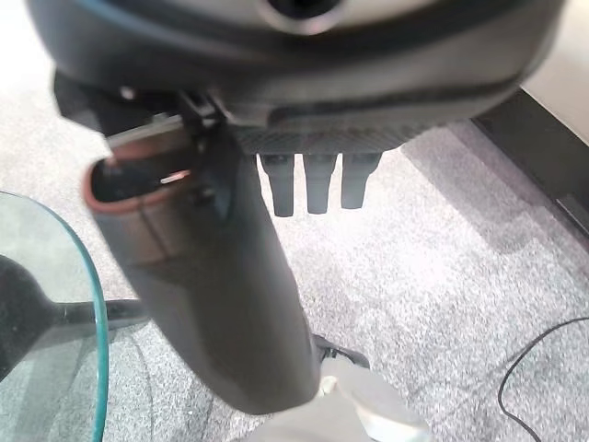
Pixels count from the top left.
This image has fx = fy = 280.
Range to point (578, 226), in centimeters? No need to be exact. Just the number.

54

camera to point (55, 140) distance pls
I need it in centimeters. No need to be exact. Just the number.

78

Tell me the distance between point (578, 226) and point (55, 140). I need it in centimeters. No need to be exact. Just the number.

129

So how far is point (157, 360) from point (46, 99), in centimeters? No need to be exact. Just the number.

85

